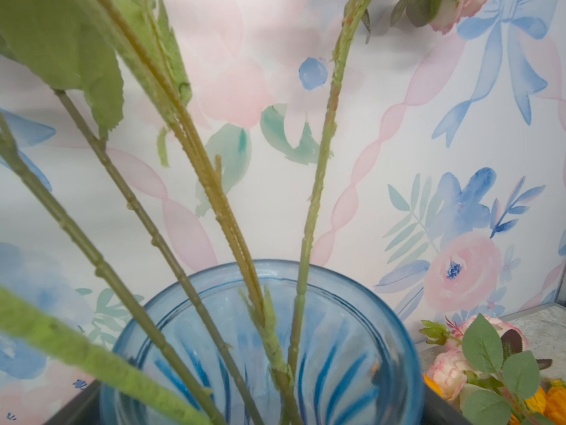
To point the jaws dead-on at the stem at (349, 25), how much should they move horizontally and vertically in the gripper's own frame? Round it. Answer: Move the gripper 9 cm right and 13 cm up.
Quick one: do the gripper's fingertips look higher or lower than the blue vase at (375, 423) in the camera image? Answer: The gripper's fingertips are higher in the camera image.
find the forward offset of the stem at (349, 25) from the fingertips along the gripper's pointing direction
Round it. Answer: About 25 cm along the axis.
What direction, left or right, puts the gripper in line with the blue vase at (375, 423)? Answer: Right!
